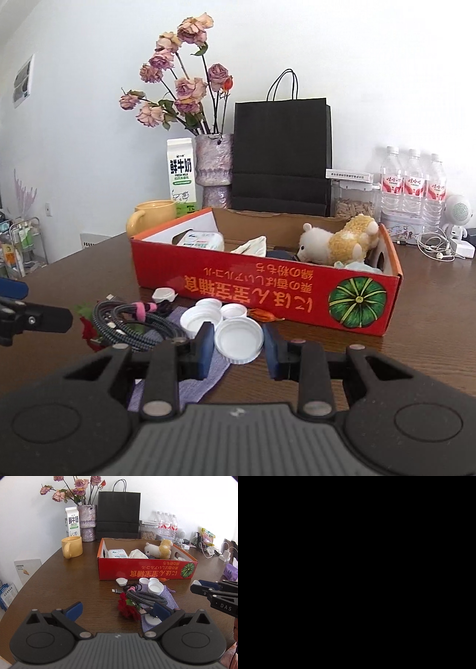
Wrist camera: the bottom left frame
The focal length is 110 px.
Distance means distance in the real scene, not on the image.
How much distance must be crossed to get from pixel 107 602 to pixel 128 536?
0.514m

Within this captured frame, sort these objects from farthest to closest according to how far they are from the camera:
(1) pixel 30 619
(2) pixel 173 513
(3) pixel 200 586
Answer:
1. (2) pixel 173 513
2. (3) pixel 200 586
3. (1) pixel 30 619

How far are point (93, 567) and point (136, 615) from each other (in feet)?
0.801

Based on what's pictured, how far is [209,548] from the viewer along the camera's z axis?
0.636 metres

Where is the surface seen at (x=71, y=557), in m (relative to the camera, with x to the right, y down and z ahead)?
(-0.205, -0.079, 0.450)

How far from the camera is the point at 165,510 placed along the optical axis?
66.0 cm

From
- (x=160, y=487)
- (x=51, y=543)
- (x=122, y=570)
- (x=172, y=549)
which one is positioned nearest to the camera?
(x=122, y=570)

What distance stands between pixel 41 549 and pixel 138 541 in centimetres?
80.6

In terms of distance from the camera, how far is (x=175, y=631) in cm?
5.7

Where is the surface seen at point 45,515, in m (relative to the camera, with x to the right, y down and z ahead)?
(-0.558, -0.456, 0.626)

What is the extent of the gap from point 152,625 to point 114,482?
803 millimetres

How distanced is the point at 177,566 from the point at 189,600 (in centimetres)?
10.9

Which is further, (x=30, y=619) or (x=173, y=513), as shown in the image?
(x=173, y=513)

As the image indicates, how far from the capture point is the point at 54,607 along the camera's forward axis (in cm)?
22.0

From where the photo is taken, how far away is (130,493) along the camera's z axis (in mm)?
519

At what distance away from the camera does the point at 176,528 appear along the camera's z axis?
0.688 metres

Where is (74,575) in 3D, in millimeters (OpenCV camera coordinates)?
(-141, 0, 337)

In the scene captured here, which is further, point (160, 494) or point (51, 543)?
point (51, 543)

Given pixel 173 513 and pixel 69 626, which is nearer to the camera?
pixel 69 626

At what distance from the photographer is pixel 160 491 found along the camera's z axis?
1.901 feet

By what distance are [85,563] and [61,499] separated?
39.2 cm

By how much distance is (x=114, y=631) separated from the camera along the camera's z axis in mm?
186

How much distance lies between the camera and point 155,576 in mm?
320
